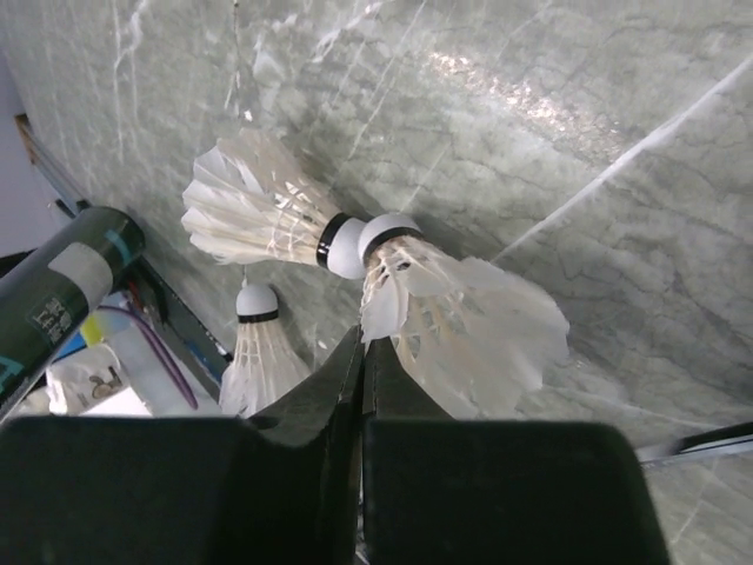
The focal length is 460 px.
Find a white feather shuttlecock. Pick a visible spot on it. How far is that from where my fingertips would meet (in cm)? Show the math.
Where the fingertips would meet: at (368, 337), depth: about 14.9 cm
White feather shuttlecock: at (265, 370), depth: about 29.2 cm
Ahead = object depth - fingertip depth = 29.2 - 14.9 = 14.3 cm
Right of the fingertips: about -7.1 cm
Down from the fingertips: about 3.8 cm
Distance = sqrt(ahead^2 + right^2 + down^2) = sqrt(14.3^2 + (-7.1)^2 + 3.8^2) = 16.4 cm
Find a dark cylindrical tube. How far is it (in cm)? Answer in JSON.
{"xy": [61, 283], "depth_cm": 35.8}
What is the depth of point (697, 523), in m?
0.159
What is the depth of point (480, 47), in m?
0.142
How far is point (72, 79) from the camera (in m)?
0.421
